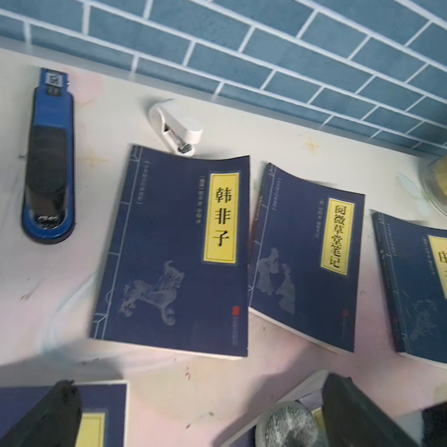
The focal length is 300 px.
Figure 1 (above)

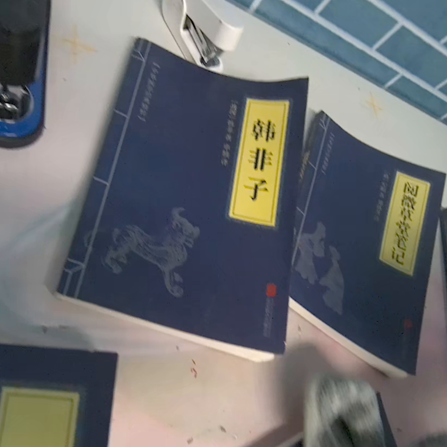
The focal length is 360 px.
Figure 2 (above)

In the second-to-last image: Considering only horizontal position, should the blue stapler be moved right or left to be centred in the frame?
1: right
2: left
1
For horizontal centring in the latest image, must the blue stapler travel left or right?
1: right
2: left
1
